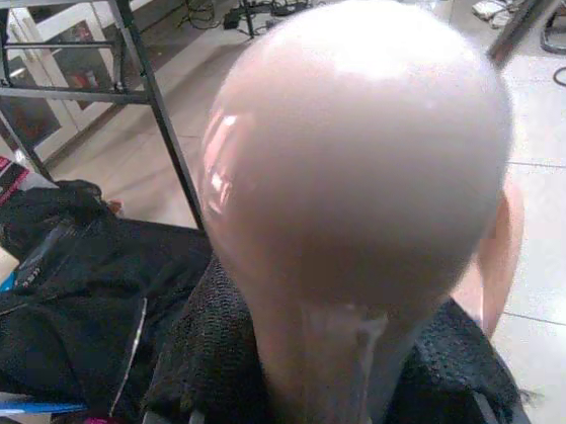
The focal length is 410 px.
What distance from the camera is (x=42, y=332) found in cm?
55.5

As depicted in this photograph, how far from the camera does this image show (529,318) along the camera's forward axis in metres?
0.84

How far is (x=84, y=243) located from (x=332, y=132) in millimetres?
902

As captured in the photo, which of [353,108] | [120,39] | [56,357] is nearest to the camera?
[353,108]

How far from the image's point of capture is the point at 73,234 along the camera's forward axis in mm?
876

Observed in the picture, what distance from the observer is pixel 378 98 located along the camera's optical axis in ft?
0.18

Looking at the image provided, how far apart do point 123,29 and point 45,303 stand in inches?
19.42

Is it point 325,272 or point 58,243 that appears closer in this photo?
point 325,272

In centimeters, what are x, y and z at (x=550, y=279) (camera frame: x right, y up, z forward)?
(56.9, -14.5, 89.0)

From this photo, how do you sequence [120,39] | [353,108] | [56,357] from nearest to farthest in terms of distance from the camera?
[353,108]
[56,357]
[120,39]

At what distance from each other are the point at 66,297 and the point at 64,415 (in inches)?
6.51

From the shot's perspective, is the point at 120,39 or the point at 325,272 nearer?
the point at 325,272

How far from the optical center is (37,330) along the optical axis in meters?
0.56

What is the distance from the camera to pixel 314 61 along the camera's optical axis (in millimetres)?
58

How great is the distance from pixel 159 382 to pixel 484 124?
6.2 cm

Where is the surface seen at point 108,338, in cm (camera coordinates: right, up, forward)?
(-23.8, -17.4, 55.8)

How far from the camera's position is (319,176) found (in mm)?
55

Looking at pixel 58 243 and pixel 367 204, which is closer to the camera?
pixel 367 204

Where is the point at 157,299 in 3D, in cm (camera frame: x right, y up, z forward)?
(-19.2, -13.4, 62.8)

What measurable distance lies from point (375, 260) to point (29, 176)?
42.29 inches

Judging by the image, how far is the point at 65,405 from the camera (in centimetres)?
55.4

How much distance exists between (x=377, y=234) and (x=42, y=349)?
621mm

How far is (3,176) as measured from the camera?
907mm
